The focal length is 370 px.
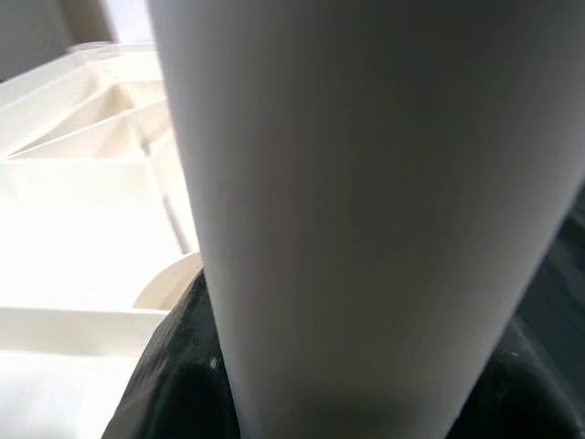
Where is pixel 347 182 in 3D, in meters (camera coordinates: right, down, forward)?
(0.006, -0.004, 0.043)

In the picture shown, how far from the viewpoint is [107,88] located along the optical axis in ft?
1.016

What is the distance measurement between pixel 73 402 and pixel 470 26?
136 mm

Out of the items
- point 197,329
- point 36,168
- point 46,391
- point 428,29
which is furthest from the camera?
point 36,168

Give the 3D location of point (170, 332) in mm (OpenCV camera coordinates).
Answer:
(-20, 19, 60)

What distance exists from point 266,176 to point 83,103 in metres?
0.308

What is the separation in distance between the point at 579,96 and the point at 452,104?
0.051ft

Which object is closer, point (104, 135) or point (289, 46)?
point (289, 46)

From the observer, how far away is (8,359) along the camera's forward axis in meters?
0.123

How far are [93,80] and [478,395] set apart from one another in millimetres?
390

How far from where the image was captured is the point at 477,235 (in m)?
0.048

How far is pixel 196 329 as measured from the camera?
0.198ft

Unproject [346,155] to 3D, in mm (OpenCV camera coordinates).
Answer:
(6, -7, 42)

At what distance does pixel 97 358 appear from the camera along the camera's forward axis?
0.126m

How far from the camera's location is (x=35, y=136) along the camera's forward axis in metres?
0.258

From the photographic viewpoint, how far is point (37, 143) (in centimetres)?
24.7

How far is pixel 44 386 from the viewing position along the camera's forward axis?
11.6 centimetres

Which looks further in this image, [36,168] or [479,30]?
[36,168]

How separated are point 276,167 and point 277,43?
13 mm

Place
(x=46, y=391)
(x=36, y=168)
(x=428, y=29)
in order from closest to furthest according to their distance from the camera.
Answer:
(x=428, y=29)
(x=46, y=391)
(x=36, y=168)

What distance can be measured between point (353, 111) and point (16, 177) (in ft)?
0.814

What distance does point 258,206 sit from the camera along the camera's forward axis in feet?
0.153

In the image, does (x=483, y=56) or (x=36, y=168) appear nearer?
(x=483, y=56)
